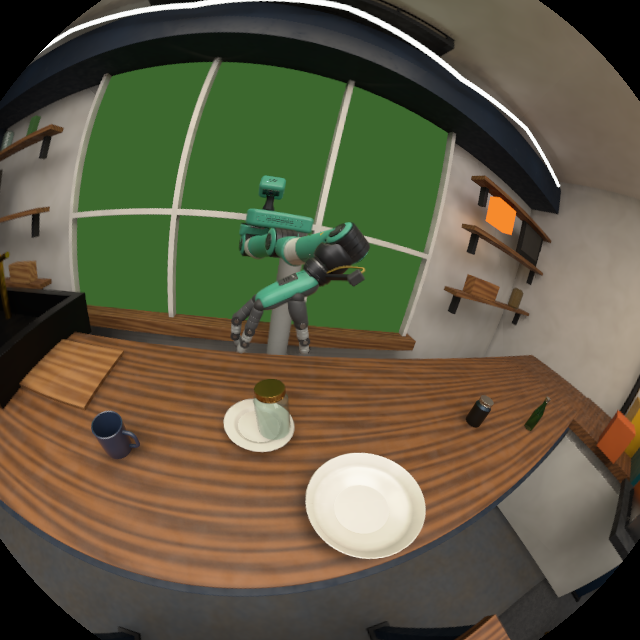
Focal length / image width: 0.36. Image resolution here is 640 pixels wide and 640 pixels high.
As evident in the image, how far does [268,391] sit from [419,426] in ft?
1.790

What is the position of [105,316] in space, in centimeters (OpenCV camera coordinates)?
(-141.5, -2.3, 108.1)

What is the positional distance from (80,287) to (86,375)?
3.864 feet

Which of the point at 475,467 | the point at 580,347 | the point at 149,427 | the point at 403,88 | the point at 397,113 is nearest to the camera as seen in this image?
the point at 149,427

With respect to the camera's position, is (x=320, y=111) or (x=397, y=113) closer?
(x=320, y=111)

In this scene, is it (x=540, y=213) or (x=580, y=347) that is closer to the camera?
(x=580, y=347)

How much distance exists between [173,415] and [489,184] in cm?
217.1

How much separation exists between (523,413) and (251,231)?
5.491 feet

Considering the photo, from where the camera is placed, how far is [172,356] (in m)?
0.775

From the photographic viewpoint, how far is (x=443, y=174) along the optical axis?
1341 mm

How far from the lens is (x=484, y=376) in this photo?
44.66 inches

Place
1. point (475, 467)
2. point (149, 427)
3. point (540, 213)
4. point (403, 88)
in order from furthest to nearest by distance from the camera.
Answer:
point (540, 213)
point (403, 88)
point (475, 467)
point (149, 427)

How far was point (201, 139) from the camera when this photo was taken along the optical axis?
3.111 feet

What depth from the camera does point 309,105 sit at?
0.997 metres

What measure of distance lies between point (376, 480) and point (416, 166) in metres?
1.787

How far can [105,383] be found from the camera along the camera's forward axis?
0.526m

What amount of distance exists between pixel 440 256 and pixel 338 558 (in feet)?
6.618

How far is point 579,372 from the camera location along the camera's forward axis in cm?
122.5

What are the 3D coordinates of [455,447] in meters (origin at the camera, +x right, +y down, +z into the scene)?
(0.463, 0.436, 0.622)

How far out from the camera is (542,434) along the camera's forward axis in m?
0.663

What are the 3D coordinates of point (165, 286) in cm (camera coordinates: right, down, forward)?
(-99.3, -21.5, 126.4)

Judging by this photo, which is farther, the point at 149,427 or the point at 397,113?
the point at 397,113

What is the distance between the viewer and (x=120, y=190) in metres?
0.914
